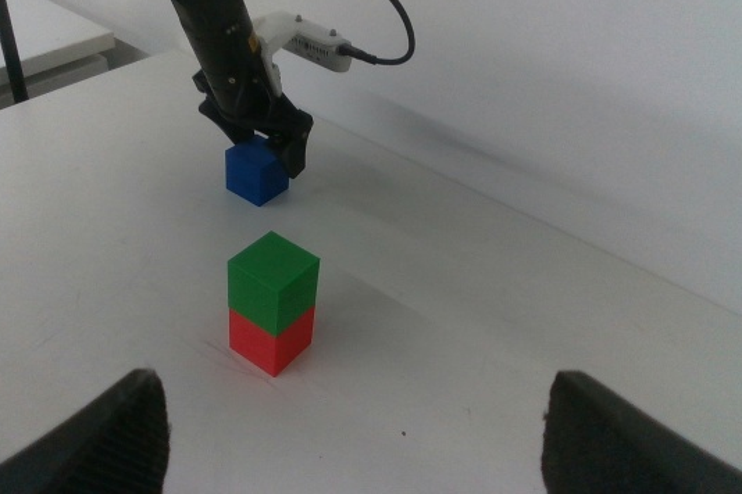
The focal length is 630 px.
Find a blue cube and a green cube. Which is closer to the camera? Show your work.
Blue cube: pixel (257, 176), depth ≈ 66.9 cm
Green cube: pixel (273, 269), depth ≈ 47.0 cm
Depths: 47.0 < 66.9
Closer to the camera: green cube
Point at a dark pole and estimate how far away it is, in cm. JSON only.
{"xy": [13, 56], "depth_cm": 84.3}
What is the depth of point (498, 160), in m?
0.73
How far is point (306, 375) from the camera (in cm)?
52.2
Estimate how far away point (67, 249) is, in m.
0.61
